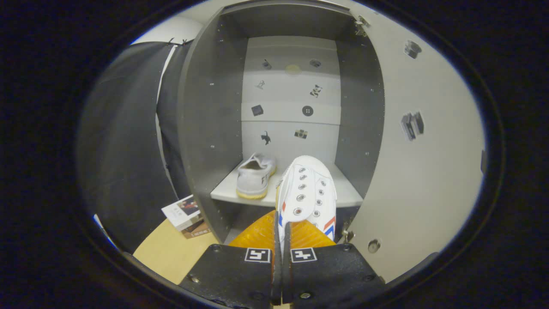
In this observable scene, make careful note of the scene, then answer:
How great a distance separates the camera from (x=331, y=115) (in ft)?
1.44

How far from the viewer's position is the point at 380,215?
16.4cm

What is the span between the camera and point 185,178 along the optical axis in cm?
72.9

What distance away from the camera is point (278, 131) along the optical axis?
0.47 meters

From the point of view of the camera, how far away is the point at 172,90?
1.889 feet

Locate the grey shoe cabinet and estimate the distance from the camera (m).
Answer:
(206, 128), 0.267 m

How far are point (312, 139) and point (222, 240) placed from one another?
0.49m

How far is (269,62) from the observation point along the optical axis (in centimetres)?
39.5

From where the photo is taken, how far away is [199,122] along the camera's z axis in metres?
0.24

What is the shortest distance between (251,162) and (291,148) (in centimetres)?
20.8

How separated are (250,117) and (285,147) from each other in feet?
0.58

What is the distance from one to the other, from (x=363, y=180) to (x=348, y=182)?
76 millimetres

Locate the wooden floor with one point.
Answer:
[167, 253]

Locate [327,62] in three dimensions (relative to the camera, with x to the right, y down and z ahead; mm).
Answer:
(186, -404, 377)

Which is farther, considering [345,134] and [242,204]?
[242,204]

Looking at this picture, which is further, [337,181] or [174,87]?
[174,87]

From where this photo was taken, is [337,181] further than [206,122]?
Yes

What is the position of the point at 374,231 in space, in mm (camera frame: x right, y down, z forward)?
(172, 153, 162)

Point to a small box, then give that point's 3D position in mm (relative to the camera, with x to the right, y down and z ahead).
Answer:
[182, 212], at (-406, 274, 429)

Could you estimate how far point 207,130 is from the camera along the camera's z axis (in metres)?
0.28
